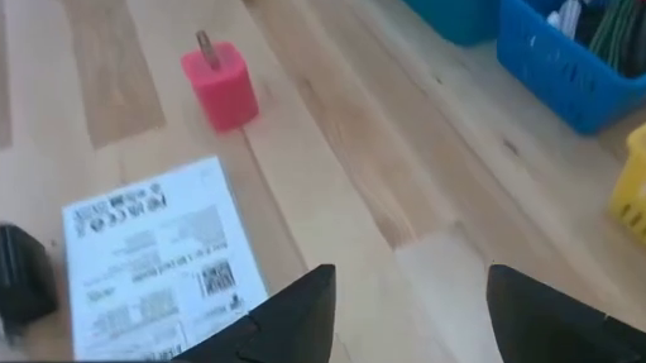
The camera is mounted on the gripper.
Would rotating the camera to the left push the small blue basket located at <563, 72> further from the centre of view? yes
Is the strip of image to the left of the small blue basket located at <563, 72> wider than the strip to its right? yes
